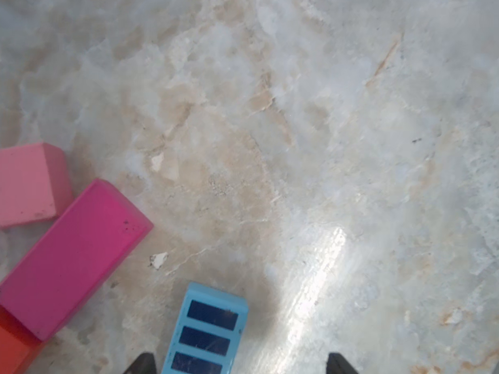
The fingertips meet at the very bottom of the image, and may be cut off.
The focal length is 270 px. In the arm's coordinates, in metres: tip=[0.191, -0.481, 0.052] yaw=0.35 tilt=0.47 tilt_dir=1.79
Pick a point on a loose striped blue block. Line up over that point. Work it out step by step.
Loose striped blue block: pixel (199, 362)
Spot straight below the gripper: (238, 332)
Gap right in the image: about -0.017 m
Gap up in the image: about -0.013 m
Image right, in the arm's axes = (cos(yaw), sin(yaw)) = (cos(0.35), sin(0.35)) = (0.939, 0.343)
Image up, in the arm's axes = (-sin(yaw), cos(yaw)) = (-0.343, 0.939)
Move = gap right * image right + gap up * image up = -0.017 * (0.939, 0.343) + (-0.013) * (-0.343, 0.939) = (-0.012, -0.018) m
Goal = tip + move = (0.191, -0.481) + (-0.012, -0.018) = (0.179, -0.499) m
Distance to move = sqrt((-0.012)^2 + (-0.018)^2) = 0.022 m
Lined up already (within 0.02 m)? 0.022 >= 0.02, so no
